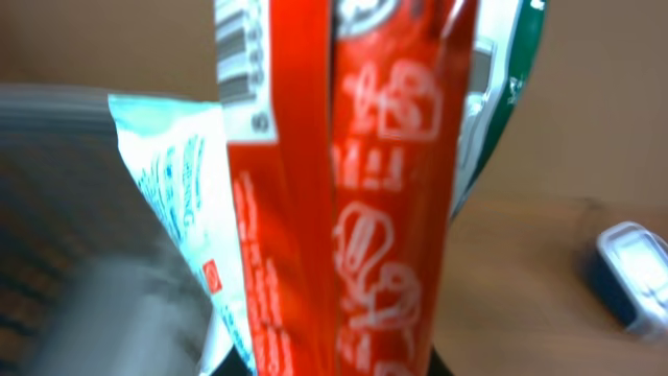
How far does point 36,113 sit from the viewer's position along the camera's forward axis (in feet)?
0.976

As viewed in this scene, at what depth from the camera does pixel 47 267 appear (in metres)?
0.415

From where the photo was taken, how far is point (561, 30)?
385 millimetres

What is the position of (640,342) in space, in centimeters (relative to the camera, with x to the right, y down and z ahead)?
(41.3, 20.7, 45.5)

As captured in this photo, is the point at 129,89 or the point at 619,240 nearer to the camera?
the point at 619,240

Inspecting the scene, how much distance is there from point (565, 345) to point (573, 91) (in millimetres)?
337

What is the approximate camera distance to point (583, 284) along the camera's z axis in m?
0.507

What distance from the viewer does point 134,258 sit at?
46.3 centimetres

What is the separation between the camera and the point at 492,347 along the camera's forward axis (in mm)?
446

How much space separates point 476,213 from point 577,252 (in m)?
0.165

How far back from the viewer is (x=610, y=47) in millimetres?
393

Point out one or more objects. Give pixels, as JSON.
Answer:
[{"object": "flat red plastic packet", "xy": [355, 210]}, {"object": "black-and-white barcode label", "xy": [238, 52]}]

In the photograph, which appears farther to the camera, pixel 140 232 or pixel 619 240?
pixel 619 240

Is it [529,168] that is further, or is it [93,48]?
[529,168]

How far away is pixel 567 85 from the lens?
435 mm

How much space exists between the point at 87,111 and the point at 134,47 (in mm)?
206

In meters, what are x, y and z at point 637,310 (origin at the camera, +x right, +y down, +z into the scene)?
(0.390, 0.157, 0.433)

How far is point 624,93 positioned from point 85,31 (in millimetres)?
712
